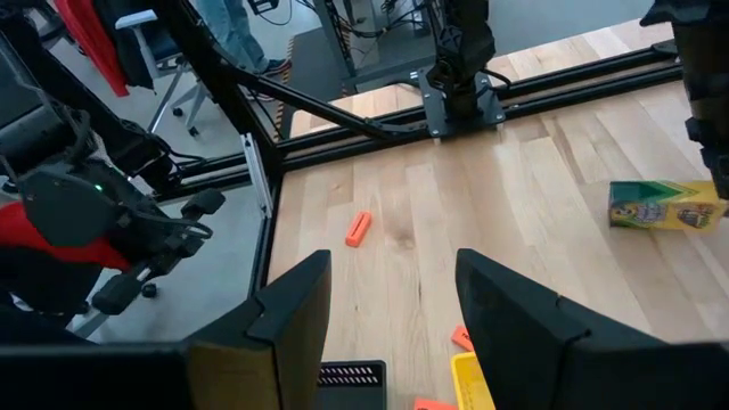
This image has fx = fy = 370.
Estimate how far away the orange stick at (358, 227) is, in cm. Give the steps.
Actual size ≈ 5.8 cm
Edges: (350, 245), (366, 212)
Size in the image = √((366 − 350)² + (245 − 212)²) = 37 px
Distance from the camera = focal length × actual size / size in the image = 370 × 5.8 / 37 = 58.0 cm
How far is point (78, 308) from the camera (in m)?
1.20
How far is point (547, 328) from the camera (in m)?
0.06
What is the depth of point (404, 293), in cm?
49.7
